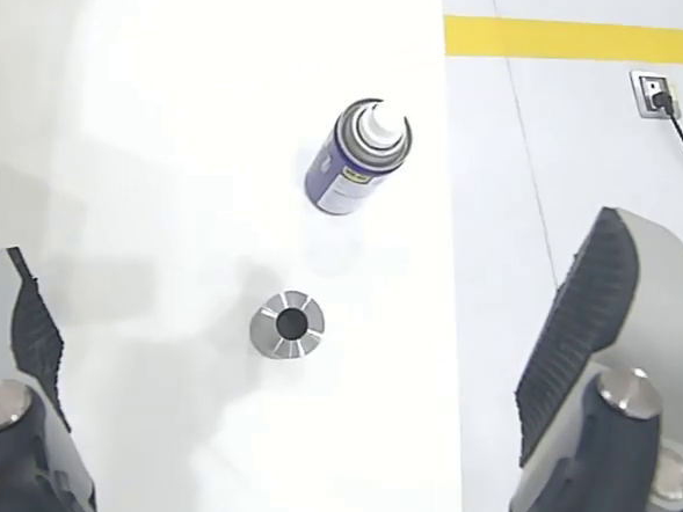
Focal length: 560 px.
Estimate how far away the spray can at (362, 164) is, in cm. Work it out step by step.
Real span ≈ 4.0 cm
Edges: (327, 139), (384, 180)
Span in pixels = sqrt((384 - 327)^2 + (180 - 139)^2) = 70 px
Depth = focal length * real span / span in pixels = 560 * 4.0 / 70 = 32.0 cm
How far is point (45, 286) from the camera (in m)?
0.338
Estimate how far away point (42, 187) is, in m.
0.351
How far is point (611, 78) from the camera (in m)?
1.255
